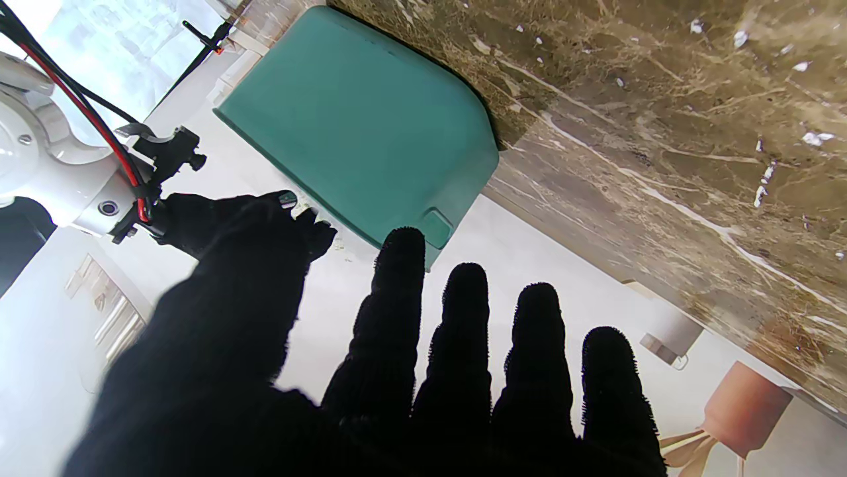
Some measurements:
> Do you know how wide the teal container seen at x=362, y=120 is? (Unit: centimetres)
That'd be about 14.2 cm.
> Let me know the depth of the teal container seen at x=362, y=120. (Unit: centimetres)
28.6 cm from the camera.
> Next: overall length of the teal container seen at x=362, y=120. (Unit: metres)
It comes to about 0.236 m.
